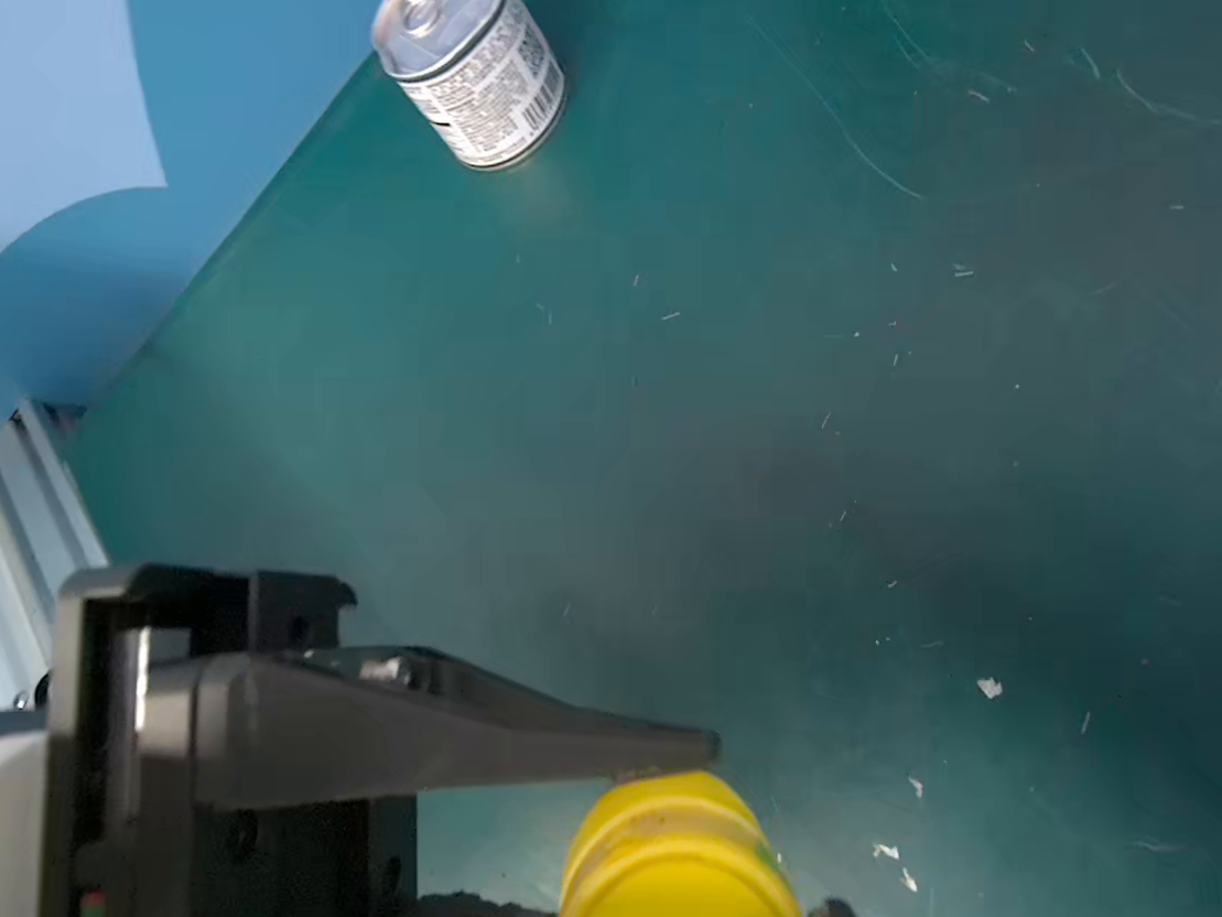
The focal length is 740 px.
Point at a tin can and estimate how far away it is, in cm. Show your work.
Location: (456, 35)
Edges: (405, 91), (534, 22)
Apparent size = √((534 - 405)² + (91 - 22)²) = 146 px
Physical size ≈ 7.0 cm
Distance = focal length · physical size / apparent size = 740 · 7.0 / 146 = 35.5 cm
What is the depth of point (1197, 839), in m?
0.213
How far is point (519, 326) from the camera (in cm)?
36.0
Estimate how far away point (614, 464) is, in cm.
31.9
